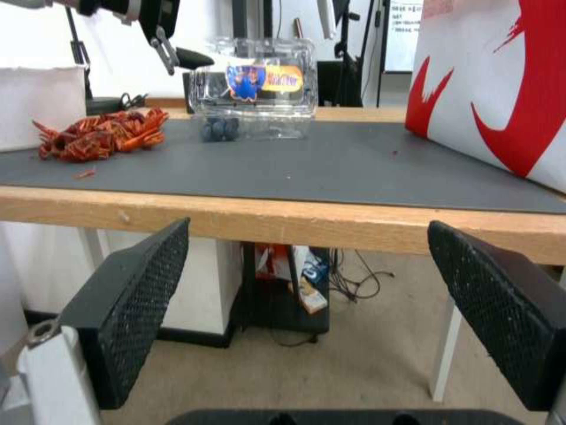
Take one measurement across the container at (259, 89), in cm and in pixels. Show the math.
Physical size ≈ 21.0 cm
Edge pixels: (188, 89), (317, 89)
Size in pixels = 317 - 188 = 129 px
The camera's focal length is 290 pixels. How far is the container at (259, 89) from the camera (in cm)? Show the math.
Depth = focal length · physical size / size in pixels = 290 · 21.0 / 129 = 47.2 cm
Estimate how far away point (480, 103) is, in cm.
34.9
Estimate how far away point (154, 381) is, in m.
1.099
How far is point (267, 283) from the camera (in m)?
1.414
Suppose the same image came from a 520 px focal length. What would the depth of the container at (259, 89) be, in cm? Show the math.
Depth = focal length · physical size / size in pixels = 520 · 21.0 / 129 = 84.7 cm
